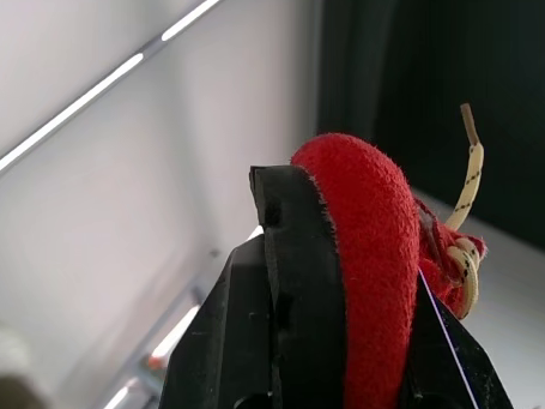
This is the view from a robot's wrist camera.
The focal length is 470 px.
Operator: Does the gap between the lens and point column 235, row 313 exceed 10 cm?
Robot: Nope
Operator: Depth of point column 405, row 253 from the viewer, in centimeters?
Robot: The depth is 7 cm.
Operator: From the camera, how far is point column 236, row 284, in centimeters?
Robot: 8 cm, roughly.
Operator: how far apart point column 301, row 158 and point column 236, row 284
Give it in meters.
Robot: roughly 0.03 m
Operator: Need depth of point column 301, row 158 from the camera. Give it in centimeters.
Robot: Approximately 9 cm.
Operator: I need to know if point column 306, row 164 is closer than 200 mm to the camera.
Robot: Yep
